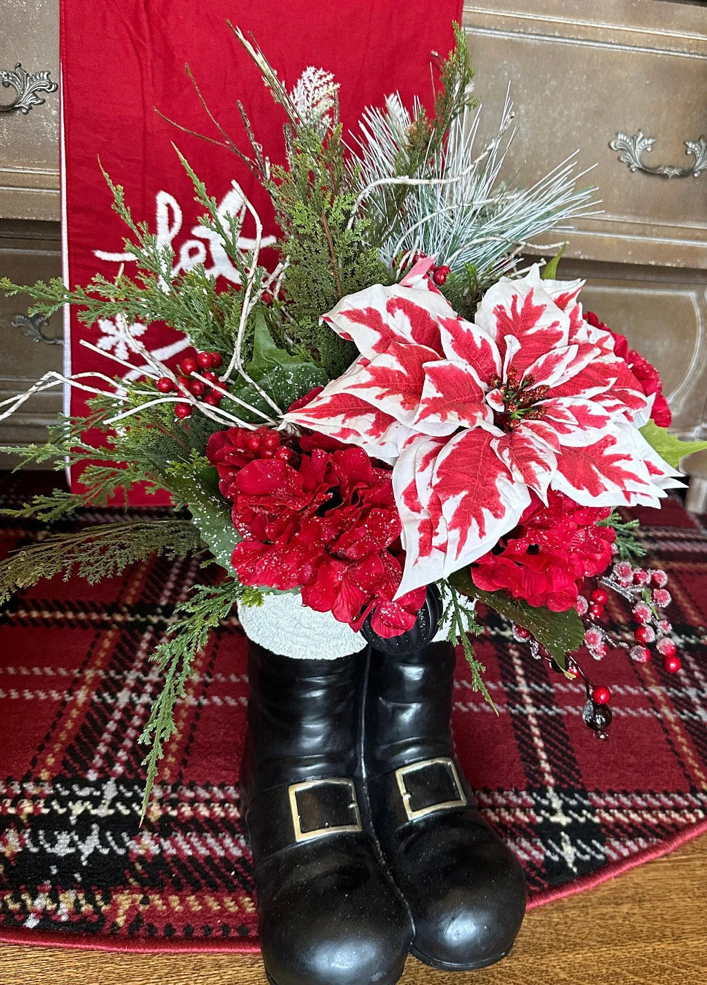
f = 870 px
Query: Need the red flower cluster located at (315, 526)'s length. Give it in cm. Use a full sentence.
Result: From one end to the other, the red flower cluster located at (315, 526) is roughly 16.4 centimeters.
Query: What's the actual width across the white and red poinsettia flower located at (486, 411) in cm? Use a full sentence.
Result: The width across the white and red poinsettia flower located at (486, 411) works out to 21.3 centimeters.
Query: Distance of the poinsettia petal located at (419, 516) from the lens in cm? Use a full sentence.
Result: The picture puts the poinsettia petal located at (419, 516) at a depth of 50.2 centimeters.
